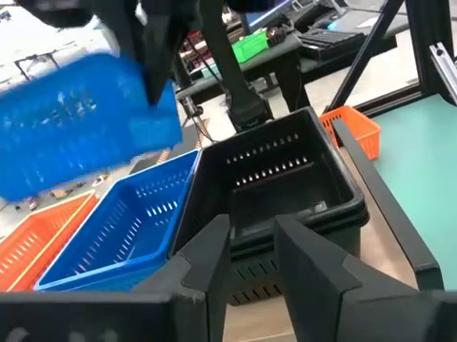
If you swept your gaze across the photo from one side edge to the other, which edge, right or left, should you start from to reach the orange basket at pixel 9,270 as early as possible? left
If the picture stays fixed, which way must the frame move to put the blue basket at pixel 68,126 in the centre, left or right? left
